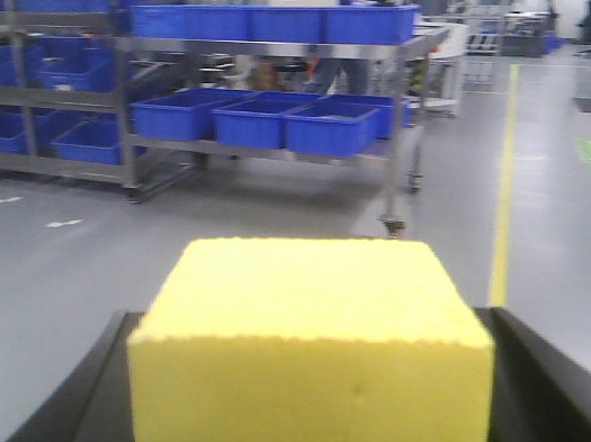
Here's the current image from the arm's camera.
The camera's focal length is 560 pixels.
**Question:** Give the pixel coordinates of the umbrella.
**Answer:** This photo doesn't show any umbrella.

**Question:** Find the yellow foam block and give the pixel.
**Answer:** (311,360)

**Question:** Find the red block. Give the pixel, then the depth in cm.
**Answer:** There isn't a red block in this view.

